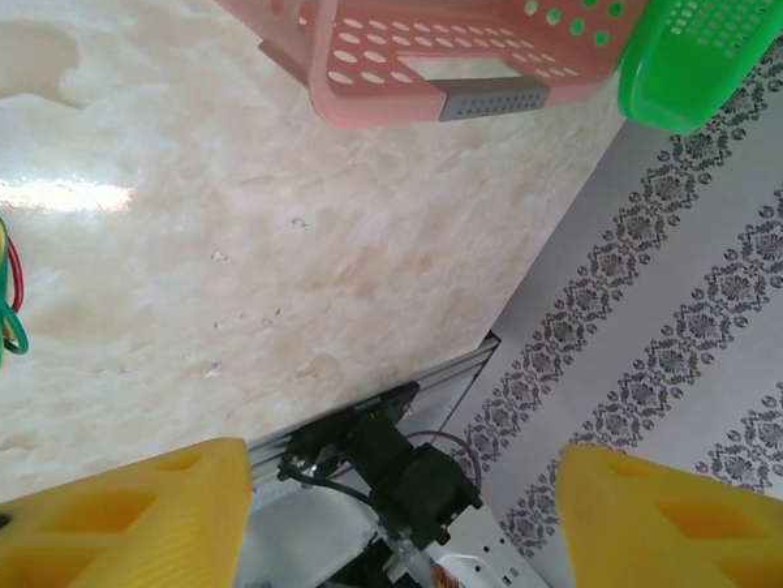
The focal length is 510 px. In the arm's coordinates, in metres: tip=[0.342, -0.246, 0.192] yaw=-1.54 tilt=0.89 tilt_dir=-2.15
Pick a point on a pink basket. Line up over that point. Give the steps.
Pink basket: pixel (378, 1)
Where the gripper would land: (35, 87)
Error right in the image ≈ 0.148 m
Error up in the image ≈ -0.016 m (measured in the arm's xy plane; from this camera angle, the point appears above the landing spot)
Image right, in the arm's axes = (cos(yaw), sin(yaw)) = (cos(-1.54), sin(-1.54)) = (0.031, -1.000)
Image up, in the arm's axes = (-sin(yaw), cos(yaw)) = (1.000, 0.031)
Move = error right × image right + error up × image up = 0.148 × (0.031, -1.000) + (-0.016) × (1.000, 0.031) = (-0.011, -0.148) m
New position = tip + move = (0.342, -0.246) + (-0.011, -0.148) = (0.331, -0.394) m
Length of the move = √((-0.011)² + (-0.148)²) = 0.148 m
Lined up to begin with (within 0.02 m)? 0.148 ≥ 0.02, so no
